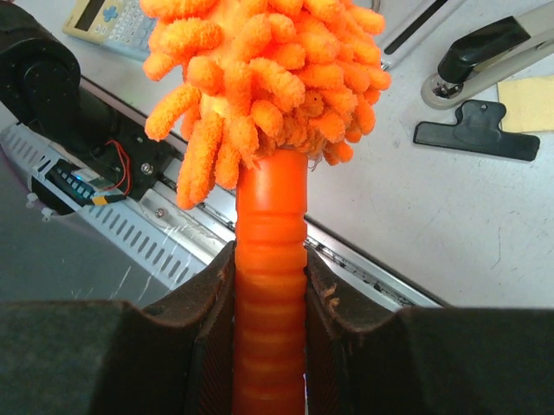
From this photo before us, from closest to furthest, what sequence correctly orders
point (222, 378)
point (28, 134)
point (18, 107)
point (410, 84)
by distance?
point (222, 378), point (18, 107), point (410, 84), point (28, 134)

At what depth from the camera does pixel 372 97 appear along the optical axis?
0.385 ft

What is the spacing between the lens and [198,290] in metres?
0.091

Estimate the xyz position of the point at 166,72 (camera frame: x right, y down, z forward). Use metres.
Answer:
(-0.034, -0.043, 0.105)

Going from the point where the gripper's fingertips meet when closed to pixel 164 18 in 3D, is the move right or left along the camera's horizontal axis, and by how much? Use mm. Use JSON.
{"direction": "left", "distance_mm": 31}

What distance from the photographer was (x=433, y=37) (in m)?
0.338

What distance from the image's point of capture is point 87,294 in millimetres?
348

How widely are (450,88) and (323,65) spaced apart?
261 millimetres

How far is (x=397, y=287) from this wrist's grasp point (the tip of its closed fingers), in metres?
0.188

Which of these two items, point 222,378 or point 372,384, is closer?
point 372,384

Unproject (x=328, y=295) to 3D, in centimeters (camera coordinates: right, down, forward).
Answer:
(1.4, 2.2, 8.9)

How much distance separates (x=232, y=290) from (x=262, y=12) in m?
0.081

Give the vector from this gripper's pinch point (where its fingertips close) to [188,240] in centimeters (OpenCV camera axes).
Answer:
(-8.5, 1.2, 18.9)

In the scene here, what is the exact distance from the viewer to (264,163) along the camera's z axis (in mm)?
107

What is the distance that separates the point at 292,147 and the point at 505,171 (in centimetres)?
27.5

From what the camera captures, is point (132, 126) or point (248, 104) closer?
point (248, 104)

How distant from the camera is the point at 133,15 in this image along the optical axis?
39.9 centimetres

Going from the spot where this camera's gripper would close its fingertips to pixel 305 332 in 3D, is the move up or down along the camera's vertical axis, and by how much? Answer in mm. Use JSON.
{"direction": "down", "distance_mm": 21}

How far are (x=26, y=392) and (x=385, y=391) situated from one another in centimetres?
3.9

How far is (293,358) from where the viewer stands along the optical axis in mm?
105

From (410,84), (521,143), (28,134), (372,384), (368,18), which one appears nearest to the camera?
(372,384)

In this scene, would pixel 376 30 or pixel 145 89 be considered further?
pixel 145 89

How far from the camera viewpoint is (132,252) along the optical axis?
1.141 ft

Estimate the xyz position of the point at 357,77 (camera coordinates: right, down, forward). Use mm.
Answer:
(26, -42, 107)

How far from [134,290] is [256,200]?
0.915 feet

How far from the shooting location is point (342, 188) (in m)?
0.324

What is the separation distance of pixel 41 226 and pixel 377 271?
35.9 cm
